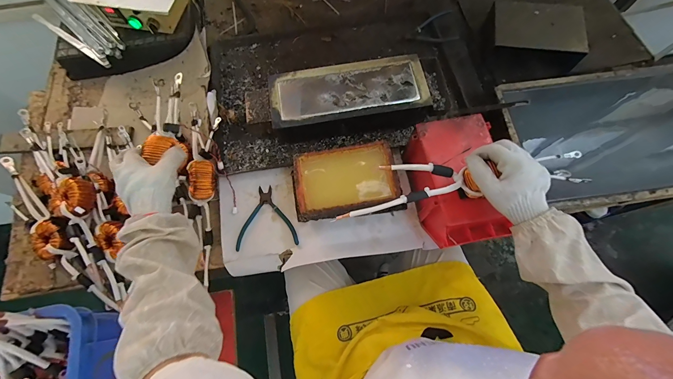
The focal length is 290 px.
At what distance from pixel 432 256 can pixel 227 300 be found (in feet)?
1.518

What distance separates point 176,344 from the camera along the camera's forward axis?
12.47 inches

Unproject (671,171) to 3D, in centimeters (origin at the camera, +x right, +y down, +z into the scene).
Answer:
(75.0, -4.0, 64.4)

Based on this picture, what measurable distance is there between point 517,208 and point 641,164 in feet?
1.779

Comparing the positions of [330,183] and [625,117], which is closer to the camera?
[330,183]

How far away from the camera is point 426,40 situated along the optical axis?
0.737m

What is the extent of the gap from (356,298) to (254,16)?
0.819 meters

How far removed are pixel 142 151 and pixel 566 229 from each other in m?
0.631

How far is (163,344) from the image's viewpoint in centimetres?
30.9

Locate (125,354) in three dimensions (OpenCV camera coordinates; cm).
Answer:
(-21.9, 17.1, 29.9)

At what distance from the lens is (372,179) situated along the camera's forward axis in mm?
573

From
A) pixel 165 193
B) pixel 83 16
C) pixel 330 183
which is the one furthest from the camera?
pixel 83 16

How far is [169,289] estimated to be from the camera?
35.7cm

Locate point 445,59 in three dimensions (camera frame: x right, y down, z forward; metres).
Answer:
(0.278, -0.330, 0.730)

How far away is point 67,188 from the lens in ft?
1.857

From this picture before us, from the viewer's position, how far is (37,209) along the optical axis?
633 millimetres

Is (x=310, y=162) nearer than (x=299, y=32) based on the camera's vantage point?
Yes

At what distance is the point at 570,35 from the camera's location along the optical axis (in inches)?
26.66

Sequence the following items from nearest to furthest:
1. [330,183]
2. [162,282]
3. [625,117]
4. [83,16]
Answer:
[162,282], [330,183], [625,117], [83,16]

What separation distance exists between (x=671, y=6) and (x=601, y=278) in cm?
117.5

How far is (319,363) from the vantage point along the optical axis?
0.533 m

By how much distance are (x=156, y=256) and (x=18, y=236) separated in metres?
0.525

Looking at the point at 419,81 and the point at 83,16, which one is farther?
the point at 83,16
